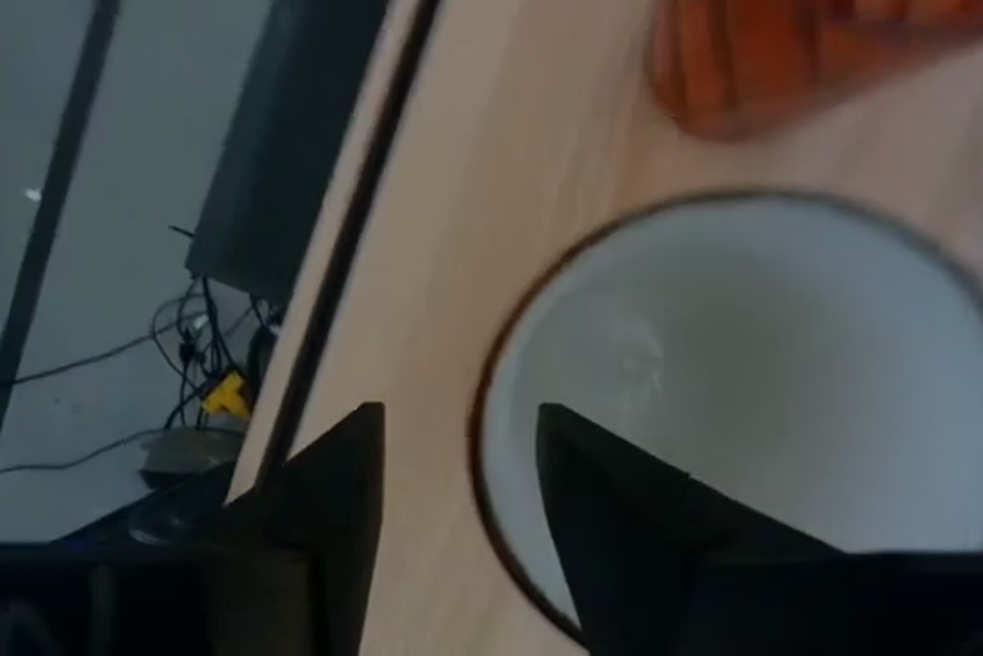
Question: If the lens is focused on the mug @ (743,401), should I tell the photographer to turn the focus farther or nearer to sharpen the orange cup @ (814,53)?
Answer: nearer

Question: Suppose a leash fixed at the camera lets a toy go as far as the mug @ (743,401) at most. Could the toy get to the orange cup @ (814,53)?
Answer: yes

Question: After the wrist spins the camera 360 degrees about its viewing axis, where does the mug @ (743,401) appear, right or left?
Answer: right

